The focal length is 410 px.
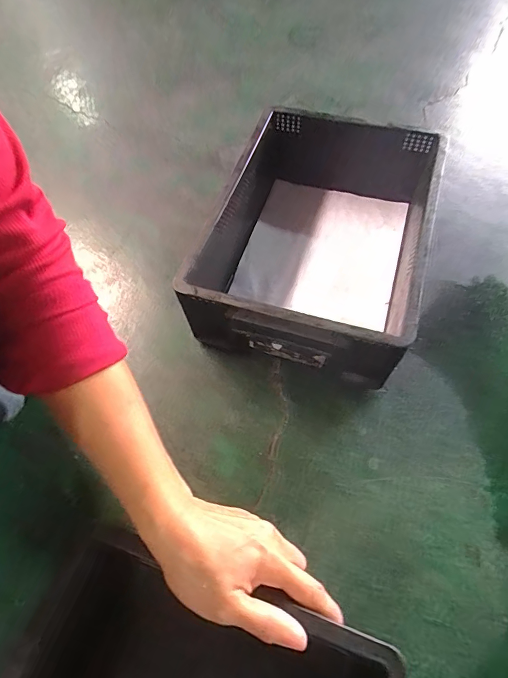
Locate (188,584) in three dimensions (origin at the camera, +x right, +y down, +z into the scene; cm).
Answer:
(-4.3, 16.0, 27.0)

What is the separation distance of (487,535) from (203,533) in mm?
300

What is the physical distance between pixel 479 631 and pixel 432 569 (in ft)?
0.190

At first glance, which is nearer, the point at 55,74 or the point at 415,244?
the point at 415,244

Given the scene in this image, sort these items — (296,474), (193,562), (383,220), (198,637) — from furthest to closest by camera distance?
(383,220), (296,474), (198,637), (193,562)

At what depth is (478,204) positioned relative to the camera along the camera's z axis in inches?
26.60

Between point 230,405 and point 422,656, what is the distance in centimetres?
29.1

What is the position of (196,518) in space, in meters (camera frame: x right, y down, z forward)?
(-0.040, 0.126, 0.288)

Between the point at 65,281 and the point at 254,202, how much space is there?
0.408 m

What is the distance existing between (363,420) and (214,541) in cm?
24.5

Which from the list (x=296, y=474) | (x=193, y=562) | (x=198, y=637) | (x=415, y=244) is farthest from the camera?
(x=415, y=244)

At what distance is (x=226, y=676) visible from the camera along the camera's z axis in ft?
1.131

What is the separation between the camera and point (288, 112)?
572mm

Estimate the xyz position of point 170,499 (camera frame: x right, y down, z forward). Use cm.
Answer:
(-5.7, 11.0, 28.3)

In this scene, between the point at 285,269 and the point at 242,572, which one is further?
the point at 285,269

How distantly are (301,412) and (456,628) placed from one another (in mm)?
240

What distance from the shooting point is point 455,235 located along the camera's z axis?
641 mm

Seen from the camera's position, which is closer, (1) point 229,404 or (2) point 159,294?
(1) point 229,404

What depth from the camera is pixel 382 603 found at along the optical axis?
37.9 centimetres

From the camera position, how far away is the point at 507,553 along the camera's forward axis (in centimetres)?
39.9

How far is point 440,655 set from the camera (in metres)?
0.360

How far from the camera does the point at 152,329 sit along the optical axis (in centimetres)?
55.3

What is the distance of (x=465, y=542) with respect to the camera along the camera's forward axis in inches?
15.95
